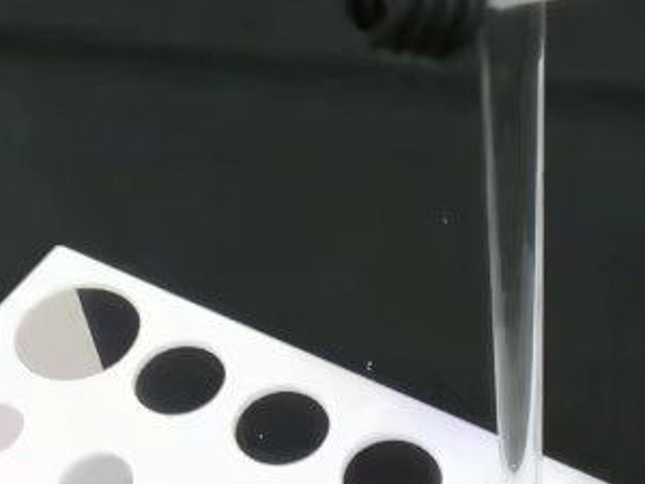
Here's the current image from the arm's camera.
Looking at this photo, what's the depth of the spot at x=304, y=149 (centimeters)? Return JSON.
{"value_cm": 48.8}

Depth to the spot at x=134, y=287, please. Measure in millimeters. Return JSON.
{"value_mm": 331}

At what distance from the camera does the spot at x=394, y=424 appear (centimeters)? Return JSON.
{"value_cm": 29.7}

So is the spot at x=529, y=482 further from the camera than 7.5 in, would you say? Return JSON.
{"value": true}

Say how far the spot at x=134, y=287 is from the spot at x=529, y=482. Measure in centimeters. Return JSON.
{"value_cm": 11.2}

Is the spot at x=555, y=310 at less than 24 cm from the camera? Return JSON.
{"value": false}

